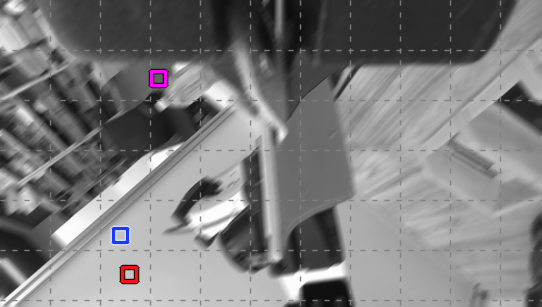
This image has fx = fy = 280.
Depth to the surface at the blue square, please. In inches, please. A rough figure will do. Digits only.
30
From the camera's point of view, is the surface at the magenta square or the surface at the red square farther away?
surface at the magenta square
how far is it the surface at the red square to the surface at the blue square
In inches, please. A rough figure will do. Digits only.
4
